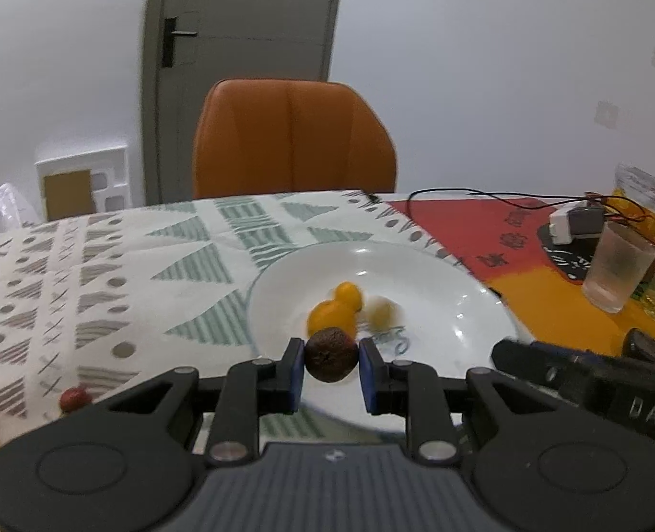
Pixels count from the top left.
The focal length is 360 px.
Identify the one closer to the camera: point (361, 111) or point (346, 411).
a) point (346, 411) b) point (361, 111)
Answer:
a) point (346, 411)
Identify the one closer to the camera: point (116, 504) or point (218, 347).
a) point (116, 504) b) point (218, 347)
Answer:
a) point (116, 504)
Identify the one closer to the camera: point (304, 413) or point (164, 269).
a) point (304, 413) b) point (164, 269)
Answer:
a) point (304, 413)
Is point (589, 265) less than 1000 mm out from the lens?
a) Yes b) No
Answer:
a) Yes
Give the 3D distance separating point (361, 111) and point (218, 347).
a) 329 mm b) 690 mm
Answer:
b) 690 mm
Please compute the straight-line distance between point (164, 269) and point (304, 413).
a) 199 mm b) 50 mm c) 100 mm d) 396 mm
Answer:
a) 199 mm
